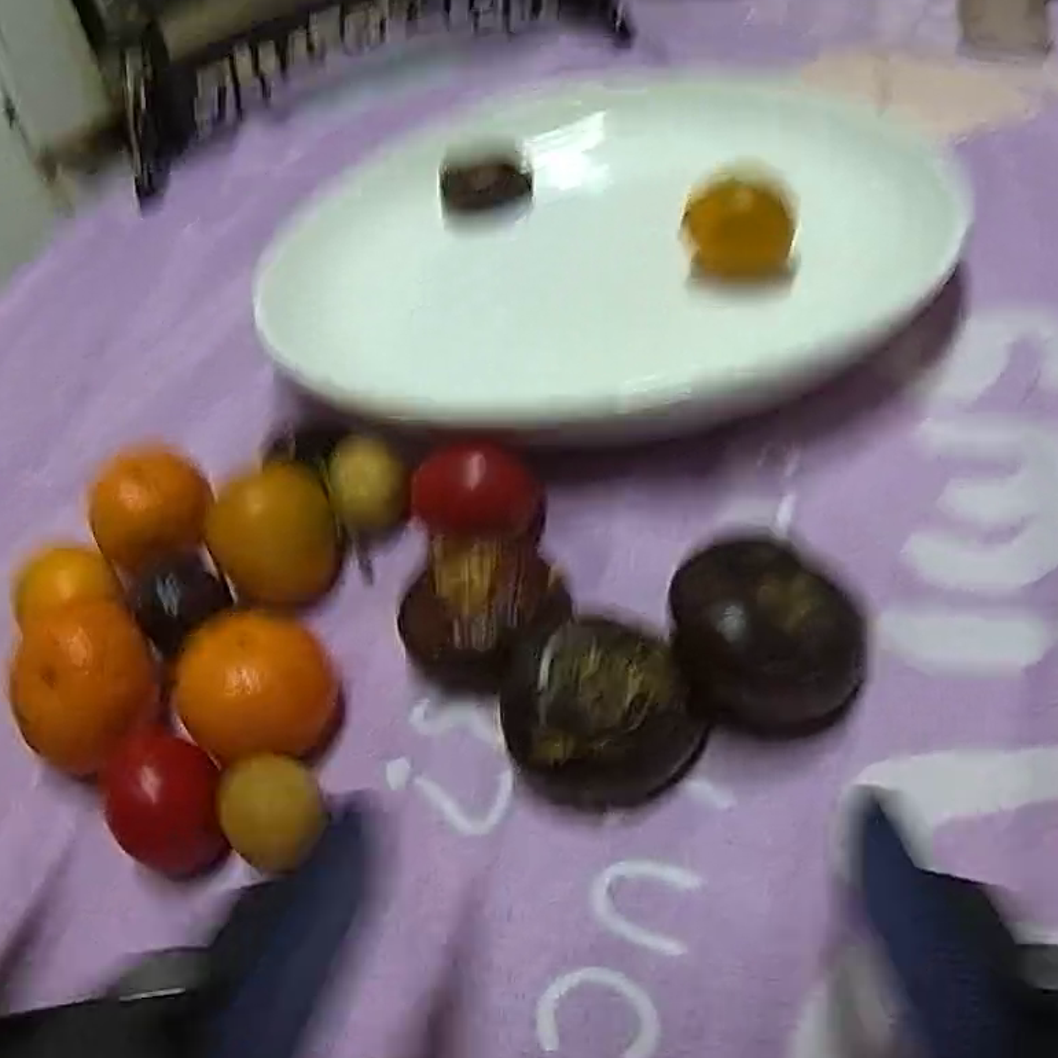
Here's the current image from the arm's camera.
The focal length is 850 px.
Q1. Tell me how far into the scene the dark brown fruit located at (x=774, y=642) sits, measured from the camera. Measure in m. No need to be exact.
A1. approx. 0.16 m

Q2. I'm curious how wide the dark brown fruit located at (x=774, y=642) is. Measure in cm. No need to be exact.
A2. approx. 4 cm

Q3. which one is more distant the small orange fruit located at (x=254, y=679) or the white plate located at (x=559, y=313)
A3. the white plate

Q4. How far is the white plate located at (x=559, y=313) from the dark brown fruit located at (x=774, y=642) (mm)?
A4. approx. 167 mm

